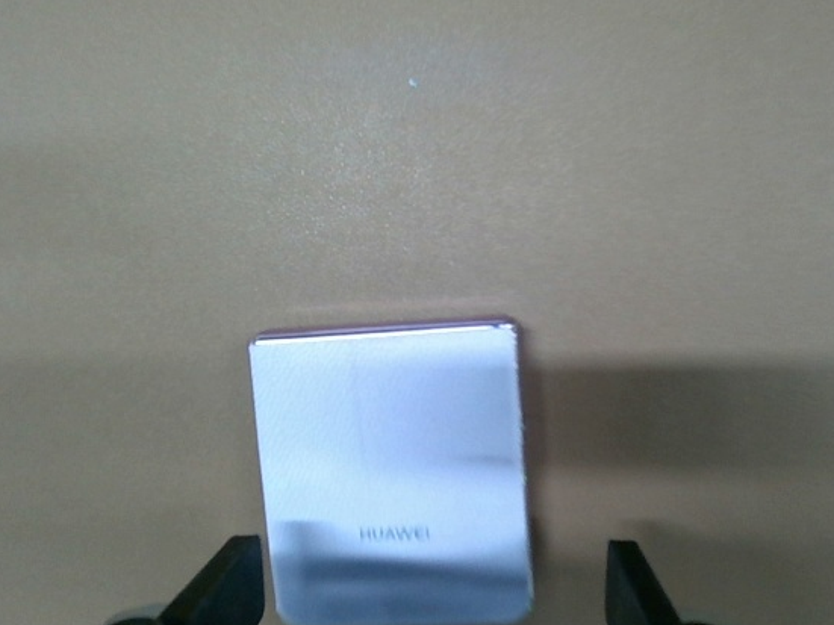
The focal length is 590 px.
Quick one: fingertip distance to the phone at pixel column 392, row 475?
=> Around 2.6 cm
